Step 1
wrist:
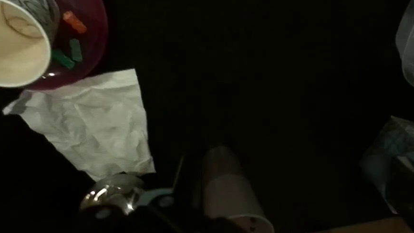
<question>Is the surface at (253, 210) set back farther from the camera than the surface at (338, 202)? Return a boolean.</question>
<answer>False</answer>
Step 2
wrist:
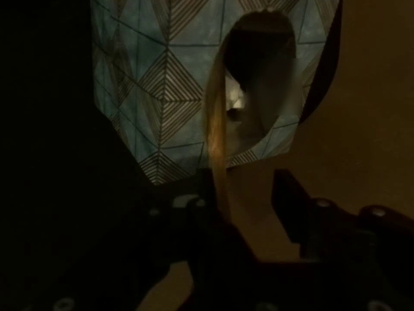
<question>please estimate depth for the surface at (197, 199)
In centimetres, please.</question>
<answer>About 12.9 centimeters.</answer>
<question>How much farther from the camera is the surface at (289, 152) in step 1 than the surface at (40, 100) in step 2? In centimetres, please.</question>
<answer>36.6 centimeters.</answer>
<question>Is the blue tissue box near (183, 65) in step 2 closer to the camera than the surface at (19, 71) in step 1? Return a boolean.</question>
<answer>True</answer>
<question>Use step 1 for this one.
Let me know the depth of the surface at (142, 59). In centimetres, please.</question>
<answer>About 48.7 centimeters.</answer>
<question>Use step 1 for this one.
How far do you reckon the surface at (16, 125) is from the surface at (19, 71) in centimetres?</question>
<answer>About 16.8 centimeters.</answer>
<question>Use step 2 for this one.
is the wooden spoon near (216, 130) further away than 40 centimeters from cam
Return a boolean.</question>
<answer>False</answer>
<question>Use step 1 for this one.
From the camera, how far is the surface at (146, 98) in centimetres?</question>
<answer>About 51.9 centimeters.</answer>
